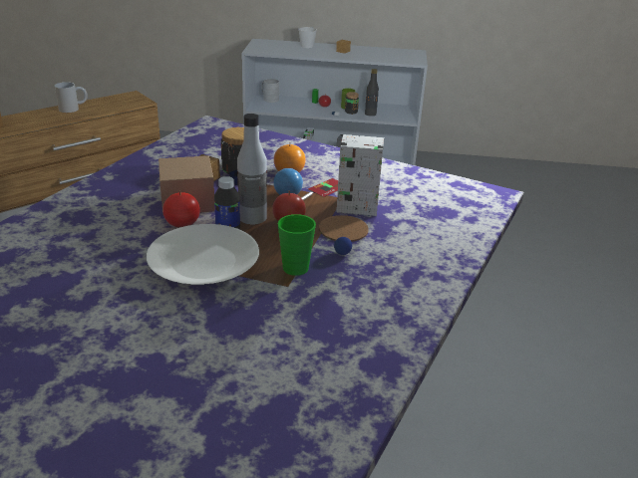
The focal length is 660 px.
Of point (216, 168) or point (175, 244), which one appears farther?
point (216, 168)

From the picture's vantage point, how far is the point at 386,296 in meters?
1.204

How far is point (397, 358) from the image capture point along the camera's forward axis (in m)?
1.060

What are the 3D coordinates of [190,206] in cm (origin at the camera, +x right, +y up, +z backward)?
(-26.1, 6.6, -134.8)

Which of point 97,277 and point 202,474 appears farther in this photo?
point 97,277

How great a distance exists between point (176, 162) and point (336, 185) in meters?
0.375

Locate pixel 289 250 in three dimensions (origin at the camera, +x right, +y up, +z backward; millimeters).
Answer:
(-54, -21, -1214)

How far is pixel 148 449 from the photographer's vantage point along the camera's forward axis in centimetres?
88.7

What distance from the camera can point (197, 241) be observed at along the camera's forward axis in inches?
52.15

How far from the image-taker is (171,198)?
135.1 cm

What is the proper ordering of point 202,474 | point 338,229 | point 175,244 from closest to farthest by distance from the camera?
point 202,474
point 175,244
point 338,229

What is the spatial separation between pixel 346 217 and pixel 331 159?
308 millimetres

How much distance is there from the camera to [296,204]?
1.372 metres

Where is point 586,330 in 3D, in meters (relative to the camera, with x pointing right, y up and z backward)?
(0.985, -0.336, -2.432)

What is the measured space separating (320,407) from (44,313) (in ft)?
1.675

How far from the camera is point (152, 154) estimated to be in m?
1.684

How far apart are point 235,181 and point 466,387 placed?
43.06 inches

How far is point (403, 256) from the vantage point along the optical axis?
4.332 feet

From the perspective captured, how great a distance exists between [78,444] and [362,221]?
74.8cm

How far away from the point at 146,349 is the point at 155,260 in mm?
231

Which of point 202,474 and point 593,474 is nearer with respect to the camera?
point 202,474

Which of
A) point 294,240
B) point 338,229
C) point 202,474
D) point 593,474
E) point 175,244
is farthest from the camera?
point 593,474

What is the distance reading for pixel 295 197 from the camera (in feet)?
4.530
